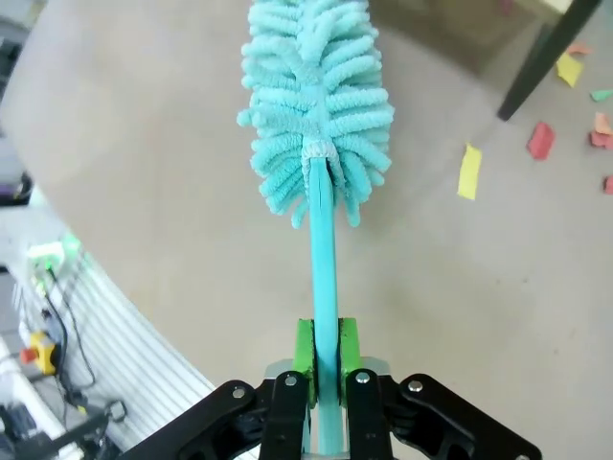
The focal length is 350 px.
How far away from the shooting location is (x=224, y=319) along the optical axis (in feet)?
1.183

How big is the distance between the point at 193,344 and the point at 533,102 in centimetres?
42.3

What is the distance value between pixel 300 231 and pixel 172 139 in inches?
7.39

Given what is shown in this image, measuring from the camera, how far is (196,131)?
359 mm

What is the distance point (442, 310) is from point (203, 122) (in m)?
0.302

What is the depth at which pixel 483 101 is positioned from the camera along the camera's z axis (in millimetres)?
248

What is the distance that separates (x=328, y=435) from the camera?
0.109m

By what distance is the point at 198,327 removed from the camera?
375 millimetres

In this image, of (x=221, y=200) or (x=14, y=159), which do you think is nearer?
(x=221, y=200)

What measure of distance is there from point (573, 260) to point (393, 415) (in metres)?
0.243

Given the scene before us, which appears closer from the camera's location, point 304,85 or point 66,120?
point 304,85

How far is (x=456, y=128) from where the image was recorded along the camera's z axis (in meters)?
0.260

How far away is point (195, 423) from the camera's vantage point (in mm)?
81

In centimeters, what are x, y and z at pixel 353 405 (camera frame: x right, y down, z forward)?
(1.6, 4.5, 8.7)

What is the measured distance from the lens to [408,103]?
273 mm

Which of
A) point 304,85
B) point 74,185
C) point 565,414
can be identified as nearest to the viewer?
point 304,85

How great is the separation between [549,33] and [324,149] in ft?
0.920

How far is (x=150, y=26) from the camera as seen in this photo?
0.382 metres

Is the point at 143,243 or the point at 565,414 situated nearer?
the point at 565,414

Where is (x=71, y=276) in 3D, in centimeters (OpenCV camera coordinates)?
(-51.4, 8.3, 68.3)

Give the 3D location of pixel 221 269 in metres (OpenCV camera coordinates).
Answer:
(-0.078, 0.031, 0.358)

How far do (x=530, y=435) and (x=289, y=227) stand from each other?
31.5cm

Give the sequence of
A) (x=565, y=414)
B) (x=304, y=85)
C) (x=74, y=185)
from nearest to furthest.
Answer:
(x=304, y=85)
(x=565, y=414)
(x=74, y=185)
